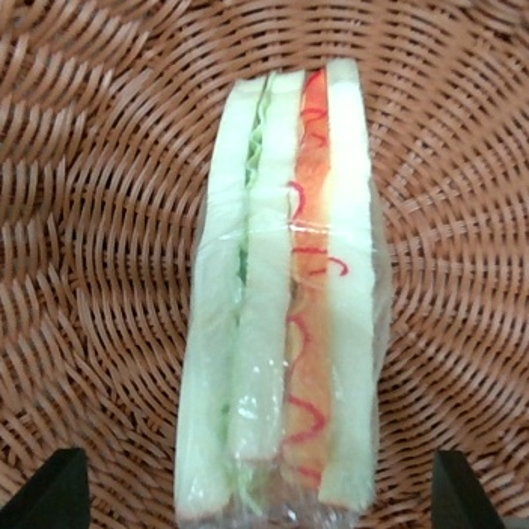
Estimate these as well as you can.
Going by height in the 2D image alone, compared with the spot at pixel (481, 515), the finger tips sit higher.
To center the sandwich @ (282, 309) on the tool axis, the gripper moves 0.6 centimeters to the right and 4.5 centimeters up.
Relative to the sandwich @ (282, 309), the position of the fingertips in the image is lower.
